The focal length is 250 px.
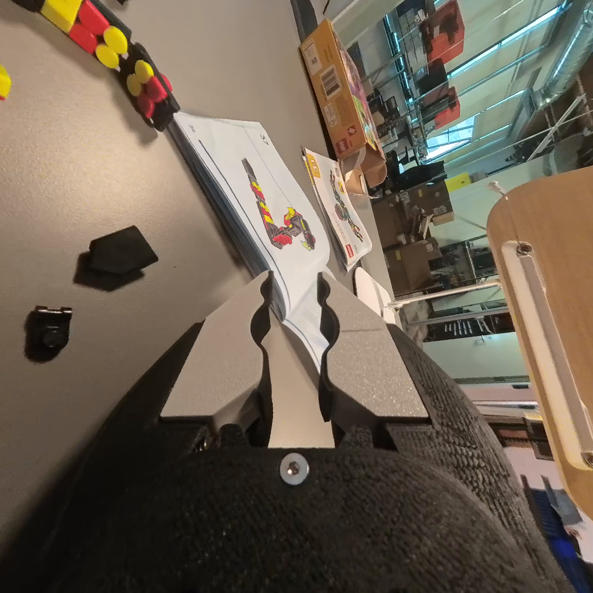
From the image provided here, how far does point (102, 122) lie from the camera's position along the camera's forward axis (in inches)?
4.14

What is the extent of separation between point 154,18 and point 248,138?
0.074m

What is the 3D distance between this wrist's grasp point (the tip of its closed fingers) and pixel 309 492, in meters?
0.118

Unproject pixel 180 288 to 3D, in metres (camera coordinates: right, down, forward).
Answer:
(-0.055, -0.004, 0.118)

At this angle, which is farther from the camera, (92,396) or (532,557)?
(92,396)

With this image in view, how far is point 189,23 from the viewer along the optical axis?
0.537ft

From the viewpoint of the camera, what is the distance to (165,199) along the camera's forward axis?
0.122 m

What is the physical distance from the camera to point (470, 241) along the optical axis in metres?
4.746

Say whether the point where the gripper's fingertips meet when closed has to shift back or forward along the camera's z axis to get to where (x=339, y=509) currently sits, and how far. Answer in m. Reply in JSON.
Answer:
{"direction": "back", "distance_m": 0.109}

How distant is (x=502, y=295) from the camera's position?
448.0cm

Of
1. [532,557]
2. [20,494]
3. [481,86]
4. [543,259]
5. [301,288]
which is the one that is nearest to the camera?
[532,557]

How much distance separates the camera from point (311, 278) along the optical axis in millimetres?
195

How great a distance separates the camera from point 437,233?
16.230 feet

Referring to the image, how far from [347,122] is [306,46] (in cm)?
11.2

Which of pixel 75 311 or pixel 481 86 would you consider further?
pixel 481 86

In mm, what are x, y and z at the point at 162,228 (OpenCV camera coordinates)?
(-63, -32, 117)

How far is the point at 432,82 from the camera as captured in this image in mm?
3325

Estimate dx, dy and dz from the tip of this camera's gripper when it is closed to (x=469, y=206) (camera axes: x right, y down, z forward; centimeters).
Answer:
(329.2, -168.9, 456.9)

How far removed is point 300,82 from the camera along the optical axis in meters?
0.309

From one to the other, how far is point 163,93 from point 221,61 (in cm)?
11.0

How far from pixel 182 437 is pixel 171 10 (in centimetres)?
23.6

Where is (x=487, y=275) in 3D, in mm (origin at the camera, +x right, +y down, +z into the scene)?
(3528, -379, 4587)

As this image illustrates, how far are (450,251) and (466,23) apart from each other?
325.6 cm

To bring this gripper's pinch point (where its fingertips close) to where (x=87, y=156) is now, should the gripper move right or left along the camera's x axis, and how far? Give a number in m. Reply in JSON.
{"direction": "left", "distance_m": 0.082}

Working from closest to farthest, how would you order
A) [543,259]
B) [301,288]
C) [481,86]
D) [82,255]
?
[82,255] < [301,288] < [543,259] < [481,86]

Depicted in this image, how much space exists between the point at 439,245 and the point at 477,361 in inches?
93.59

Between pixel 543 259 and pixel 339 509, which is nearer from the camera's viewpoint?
pixel 339 509
